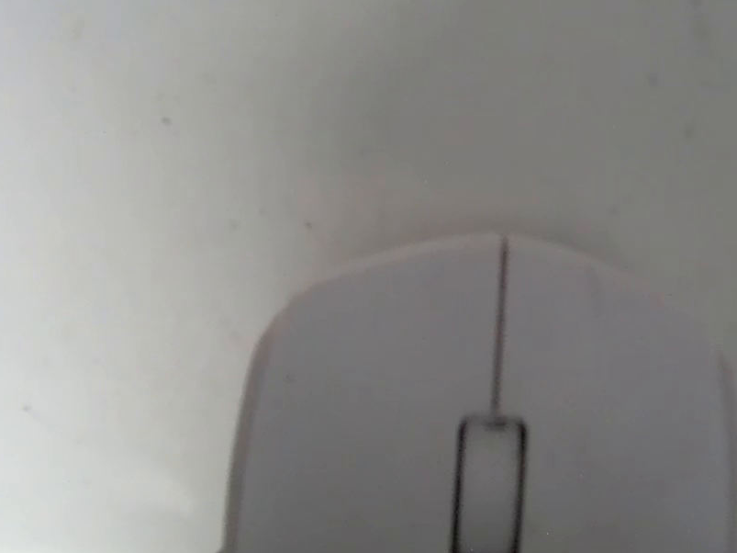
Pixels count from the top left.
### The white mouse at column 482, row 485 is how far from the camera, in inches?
Around 2.7 in.

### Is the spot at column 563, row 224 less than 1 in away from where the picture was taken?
no

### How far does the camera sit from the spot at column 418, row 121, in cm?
Around 6.9 cm.

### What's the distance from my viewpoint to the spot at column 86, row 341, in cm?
Its depth is about 8.8 cm.

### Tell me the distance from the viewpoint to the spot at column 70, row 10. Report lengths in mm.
I'd estimate 71 mm.

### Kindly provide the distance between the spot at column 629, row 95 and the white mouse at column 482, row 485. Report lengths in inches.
I'd say 1.7 in.

